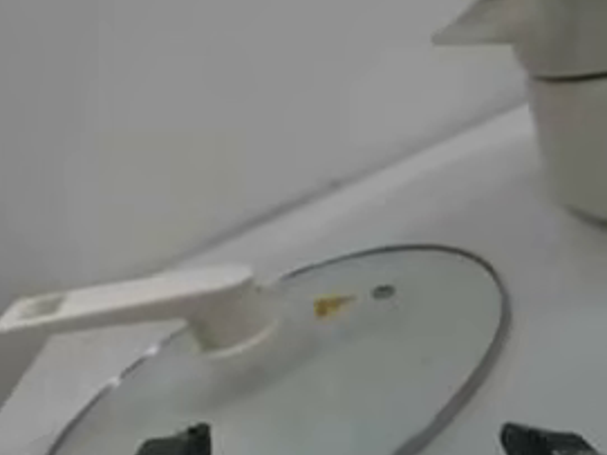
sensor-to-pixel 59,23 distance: 0.72m
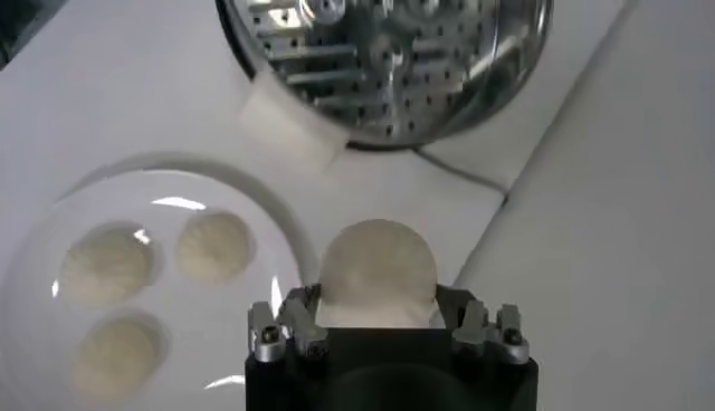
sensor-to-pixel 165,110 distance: 0.44m
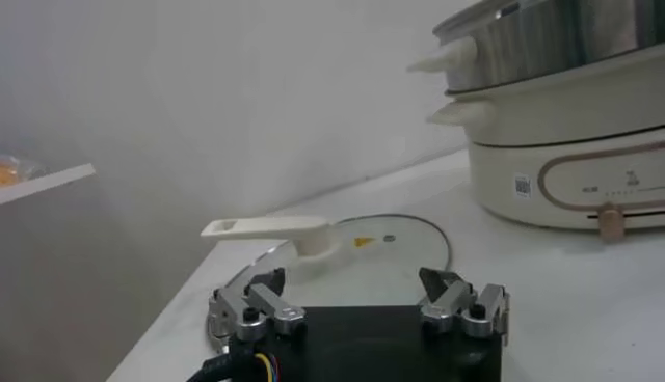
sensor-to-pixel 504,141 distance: 0.32m
